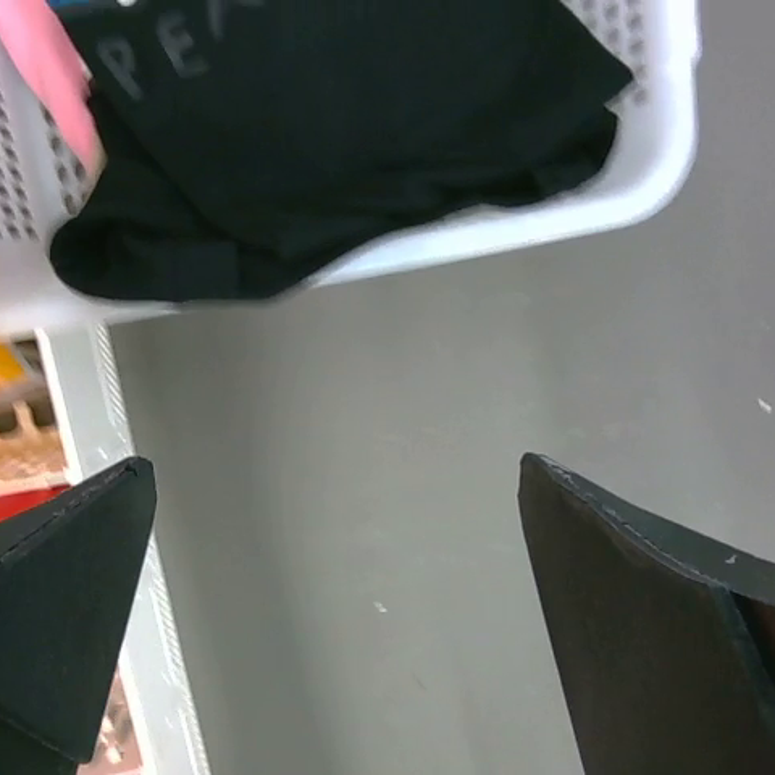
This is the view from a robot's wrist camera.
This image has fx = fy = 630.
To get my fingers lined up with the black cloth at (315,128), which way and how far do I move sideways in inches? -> 0.4 left
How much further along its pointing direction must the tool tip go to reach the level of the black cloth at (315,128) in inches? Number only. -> 8.2
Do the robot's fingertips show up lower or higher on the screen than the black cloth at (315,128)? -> lower
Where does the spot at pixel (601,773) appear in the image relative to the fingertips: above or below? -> below
